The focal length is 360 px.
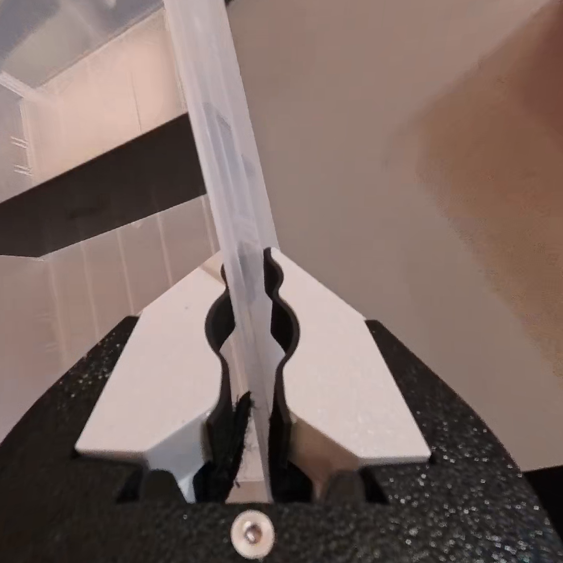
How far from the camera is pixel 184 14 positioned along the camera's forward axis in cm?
11.8

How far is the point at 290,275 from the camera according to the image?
0.11 metres

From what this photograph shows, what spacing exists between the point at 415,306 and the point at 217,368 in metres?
0.22

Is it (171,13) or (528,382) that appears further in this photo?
(528,382)

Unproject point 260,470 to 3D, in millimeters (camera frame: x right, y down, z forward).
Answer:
(-13, 105, 199)

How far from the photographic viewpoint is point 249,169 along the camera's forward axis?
0.17 meters

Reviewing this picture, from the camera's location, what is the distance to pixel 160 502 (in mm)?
54

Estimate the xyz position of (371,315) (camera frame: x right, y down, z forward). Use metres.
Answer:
(0.066, 0.026, 0.278)

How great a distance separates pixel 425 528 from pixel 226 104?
6.02 inches

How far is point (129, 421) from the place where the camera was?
0.07 metres

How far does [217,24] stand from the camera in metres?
0.17

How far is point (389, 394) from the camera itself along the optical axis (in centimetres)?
7.7

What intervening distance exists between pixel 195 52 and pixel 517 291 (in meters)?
0.24

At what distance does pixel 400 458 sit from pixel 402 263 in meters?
0.23

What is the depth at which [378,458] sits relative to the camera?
0.07 meters

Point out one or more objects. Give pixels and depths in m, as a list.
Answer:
- black divider (80, 209): 0.190 m
- beige table (423, 134): 0.302 m
